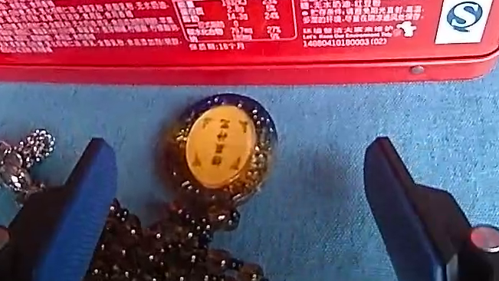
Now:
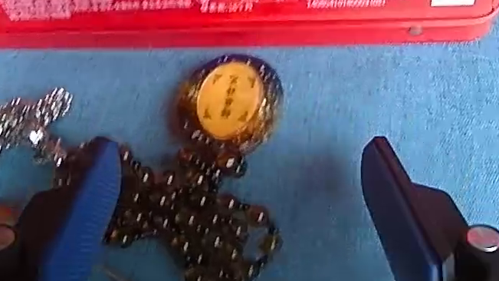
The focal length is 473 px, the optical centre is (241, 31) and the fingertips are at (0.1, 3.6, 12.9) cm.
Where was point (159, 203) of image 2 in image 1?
[147, 259]
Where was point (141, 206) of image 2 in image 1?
[129, 263]
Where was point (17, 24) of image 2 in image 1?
out of view
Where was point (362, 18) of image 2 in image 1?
[361, 58]
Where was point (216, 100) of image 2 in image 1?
[206, 145]
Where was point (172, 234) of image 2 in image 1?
out of view
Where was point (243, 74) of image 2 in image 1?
[234, 117]
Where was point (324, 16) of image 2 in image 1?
[321, 56]
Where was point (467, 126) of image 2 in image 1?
[469, 172]
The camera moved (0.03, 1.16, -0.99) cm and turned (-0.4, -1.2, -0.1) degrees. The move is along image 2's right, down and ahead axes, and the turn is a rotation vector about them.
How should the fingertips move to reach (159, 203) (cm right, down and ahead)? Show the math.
Match in image 1: (147, 259)
Lens distortion: too large to triangulate
Depth by eye ≈ 12.5 cm
Right of the camera ≈ -2.3 cm
Down from the camera ≈ 4.8 cm
From the fingertips = (right, down, depth) - fingertips = (-2.3, 4.8, 12.5) - (0.1, 3.6, 12.9) = (-2.4, 1.2, -0.4) cm
Is that point where the fingertips would close? maybe
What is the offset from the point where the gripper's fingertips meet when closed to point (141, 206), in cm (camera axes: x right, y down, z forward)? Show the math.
Match in image 1: (129, 263)
Lens distortion: too large to triangulate
Depth by eye ≈ 12.6 cm
Right of the camera ≈ -2.8 cm
Down from the camera ≈ 5.0 cm
From the fingertips = (right, down, depth) - fingertips = (-2.8, 5.0, 12.6) - (0.1, 3.6, 12.9) = (-2.9, 1.4, -0.3) cm
Is that point where the fingertips would close? maybe
